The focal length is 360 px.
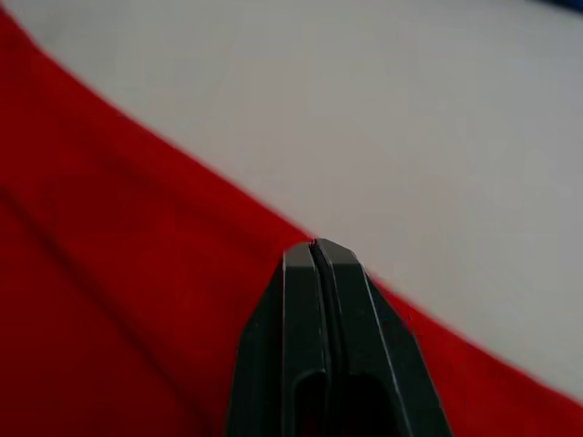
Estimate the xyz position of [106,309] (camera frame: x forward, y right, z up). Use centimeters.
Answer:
(10.7, -5.6, -2.8)

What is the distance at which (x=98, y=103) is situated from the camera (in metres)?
0.182

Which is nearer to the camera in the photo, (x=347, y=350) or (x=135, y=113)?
(x=347, y=350)

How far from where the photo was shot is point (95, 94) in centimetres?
18.7

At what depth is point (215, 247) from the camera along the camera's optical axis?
128 millimetres

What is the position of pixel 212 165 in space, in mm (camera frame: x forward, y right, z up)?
(154, -34, 23)

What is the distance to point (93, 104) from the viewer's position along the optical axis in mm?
181

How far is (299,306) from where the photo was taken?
0.064m

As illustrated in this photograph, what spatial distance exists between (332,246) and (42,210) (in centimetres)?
11.4

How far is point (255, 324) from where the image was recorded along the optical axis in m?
0.064

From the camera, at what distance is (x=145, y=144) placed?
16.5cm

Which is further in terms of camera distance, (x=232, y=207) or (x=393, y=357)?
(x=232, y=207)

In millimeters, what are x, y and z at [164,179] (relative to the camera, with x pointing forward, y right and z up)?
(149, -53, 16)

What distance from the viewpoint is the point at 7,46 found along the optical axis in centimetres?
20.0

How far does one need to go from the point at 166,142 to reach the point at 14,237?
71 millimetres

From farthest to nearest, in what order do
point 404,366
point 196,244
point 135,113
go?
point 135,113 > point 196,244 > point 404,366

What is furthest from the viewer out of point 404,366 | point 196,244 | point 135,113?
point 135,113

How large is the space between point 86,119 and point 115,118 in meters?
0.013

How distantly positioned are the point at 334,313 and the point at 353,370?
0.035 feet

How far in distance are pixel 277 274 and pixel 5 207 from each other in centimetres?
12.0

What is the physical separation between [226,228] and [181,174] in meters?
0.036

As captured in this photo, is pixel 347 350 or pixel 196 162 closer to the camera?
pixel 347 350

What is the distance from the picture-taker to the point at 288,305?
2.54 inches
